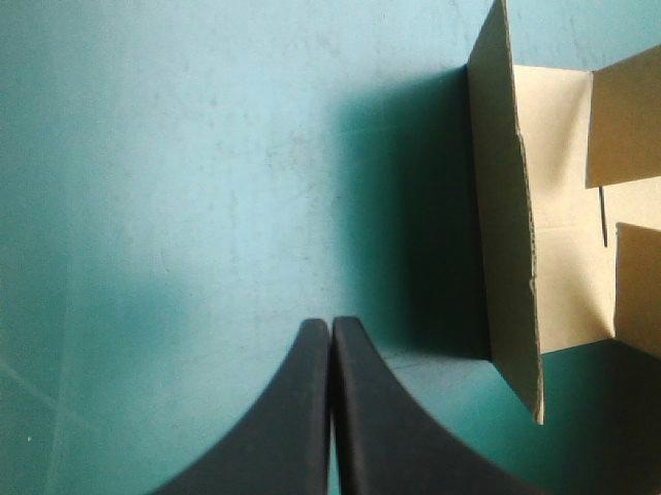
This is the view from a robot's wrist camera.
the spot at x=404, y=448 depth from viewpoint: 68 millimetres
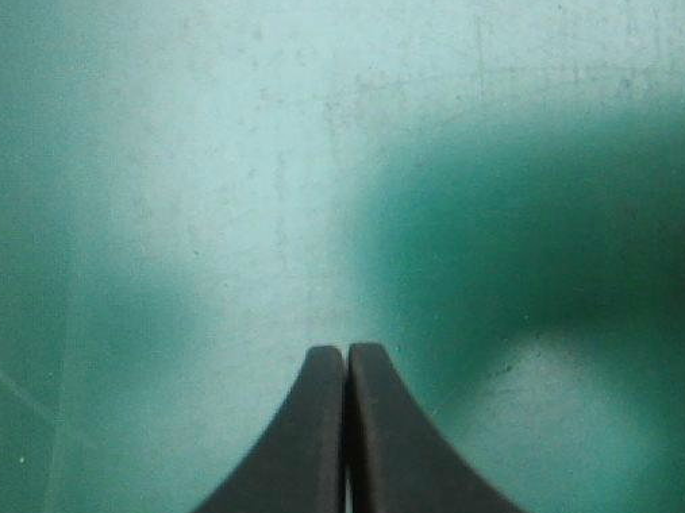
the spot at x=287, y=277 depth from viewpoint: 252 millimetres
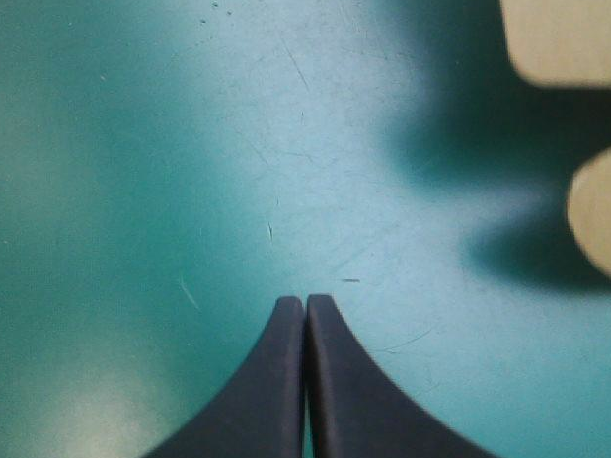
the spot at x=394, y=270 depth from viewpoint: 260 millimetres
